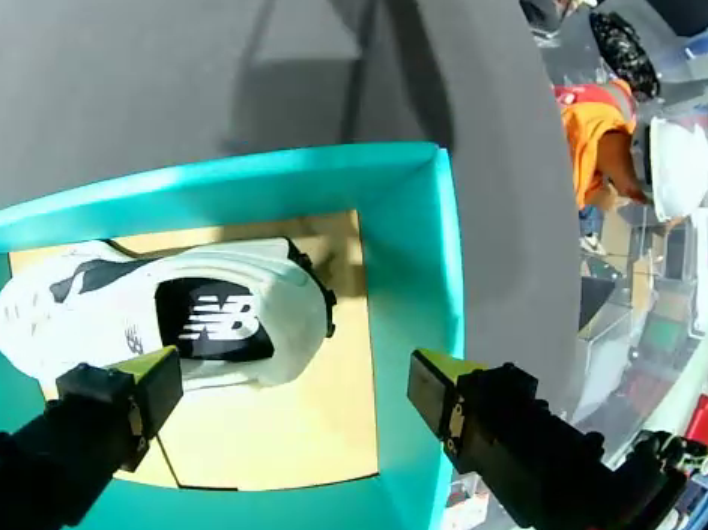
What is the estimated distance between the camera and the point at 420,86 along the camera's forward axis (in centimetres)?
25.9

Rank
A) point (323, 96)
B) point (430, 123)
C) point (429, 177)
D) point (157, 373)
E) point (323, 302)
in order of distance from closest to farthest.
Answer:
point (157, 373) < point (429, 177) < point (323, 302) < point (323, 96) < point (430, 123)

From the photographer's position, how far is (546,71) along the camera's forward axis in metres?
0.296

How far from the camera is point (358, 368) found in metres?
0.268

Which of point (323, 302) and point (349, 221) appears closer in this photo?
point (323, 302)

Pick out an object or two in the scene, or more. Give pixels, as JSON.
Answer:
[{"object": "shoe", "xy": [163, 317]}]

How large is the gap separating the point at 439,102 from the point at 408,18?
0.100 meters

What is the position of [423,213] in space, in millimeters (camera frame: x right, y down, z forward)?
(32, -23, 141)

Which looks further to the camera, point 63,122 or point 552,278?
point 552,278

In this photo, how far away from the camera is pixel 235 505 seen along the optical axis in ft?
0.765

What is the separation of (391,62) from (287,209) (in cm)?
18.0

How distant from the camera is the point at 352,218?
0.824 ft

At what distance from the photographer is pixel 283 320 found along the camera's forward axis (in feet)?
0.448

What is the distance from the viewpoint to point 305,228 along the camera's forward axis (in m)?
0.243

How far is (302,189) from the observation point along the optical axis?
5.76 inches

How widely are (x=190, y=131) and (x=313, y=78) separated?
0.115 metres

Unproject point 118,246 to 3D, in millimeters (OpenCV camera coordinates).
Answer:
(-191, -11, 209)

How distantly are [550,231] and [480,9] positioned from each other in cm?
27.4
